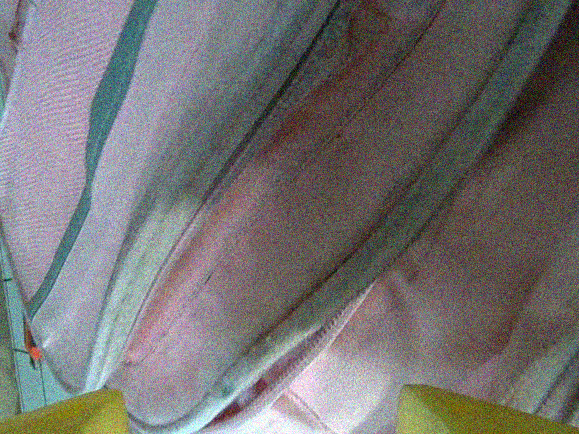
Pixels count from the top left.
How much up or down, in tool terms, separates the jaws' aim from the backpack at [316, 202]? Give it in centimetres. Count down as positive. -3.6
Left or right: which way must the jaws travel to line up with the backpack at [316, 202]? right
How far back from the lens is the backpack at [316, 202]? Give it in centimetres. 10.6
